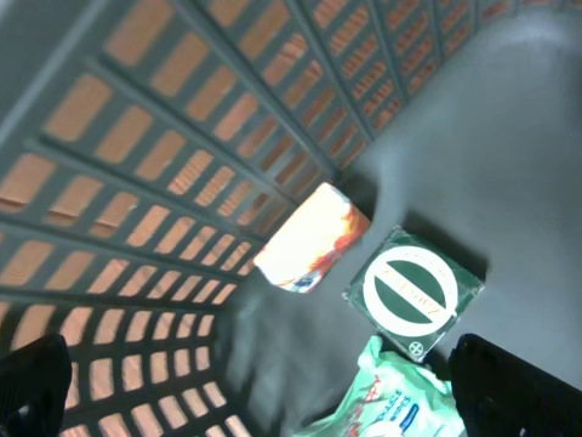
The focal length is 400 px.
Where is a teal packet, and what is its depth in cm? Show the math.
Pixel: (411, 290)
Opposite edges: (381, 329), (441, 253)
Span in the image = √((441 - 381)² + (329 - 253)²) = 97 px
Actual span ≈ 6.1 cm
Depth = focal length × actual span / span in the image = 400 × 6.1 / 97 = 25.2 cm
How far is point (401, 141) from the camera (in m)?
0.291
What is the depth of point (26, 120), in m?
0.132
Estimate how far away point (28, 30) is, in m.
0.117
